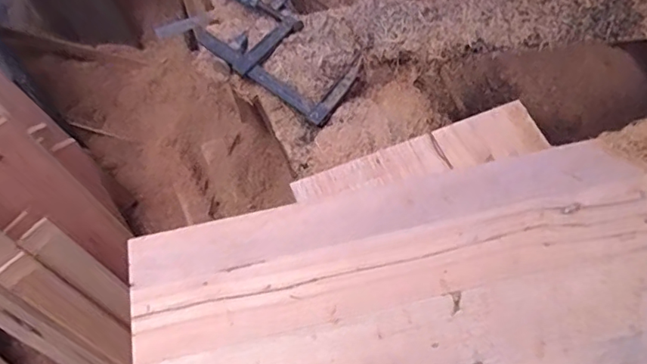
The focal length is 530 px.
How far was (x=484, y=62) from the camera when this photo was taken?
178.6cm

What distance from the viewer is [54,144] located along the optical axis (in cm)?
142.2

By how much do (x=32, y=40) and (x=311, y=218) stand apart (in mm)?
1741

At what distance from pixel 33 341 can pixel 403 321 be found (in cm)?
111.2

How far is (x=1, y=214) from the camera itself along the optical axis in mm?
1214

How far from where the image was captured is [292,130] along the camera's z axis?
3.368 feet

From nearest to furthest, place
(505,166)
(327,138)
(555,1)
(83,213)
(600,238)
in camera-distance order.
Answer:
(600,238)
(505,166)
(327,138)
(555,1)
(83,213)

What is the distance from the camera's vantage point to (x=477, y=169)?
0.792m

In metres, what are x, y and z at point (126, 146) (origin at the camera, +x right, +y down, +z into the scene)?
(-0.696, -0.117, 1.998)

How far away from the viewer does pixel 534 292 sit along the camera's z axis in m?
0.665

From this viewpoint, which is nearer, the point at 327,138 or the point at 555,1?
the point at 327,138

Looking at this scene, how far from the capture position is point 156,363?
68.1 cm

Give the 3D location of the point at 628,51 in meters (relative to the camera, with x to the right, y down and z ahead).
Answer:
(0.998, -0.420, 1.679)

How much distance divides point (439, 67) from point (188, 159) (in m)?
1.016

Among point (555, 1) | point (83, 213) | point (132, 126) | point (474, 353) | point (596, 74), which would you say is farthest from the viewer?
point (132, 126)

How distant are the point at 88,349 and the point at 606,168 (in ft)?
4.296

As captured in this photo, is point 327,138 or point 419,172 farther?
point 327,138

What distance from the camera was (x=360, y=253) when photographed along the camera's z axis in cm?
72.6

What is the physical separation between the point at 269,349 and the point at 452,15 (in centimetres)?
77.2

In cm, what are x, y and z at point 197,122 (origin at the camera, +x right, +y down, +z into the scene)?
(-42.8, -19.7, 192.7)

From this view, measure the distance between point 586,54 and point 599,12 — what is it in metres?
0.692

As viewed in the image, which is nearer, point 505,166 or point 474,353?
point 474,353

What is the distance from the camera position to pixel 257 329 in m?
0.687
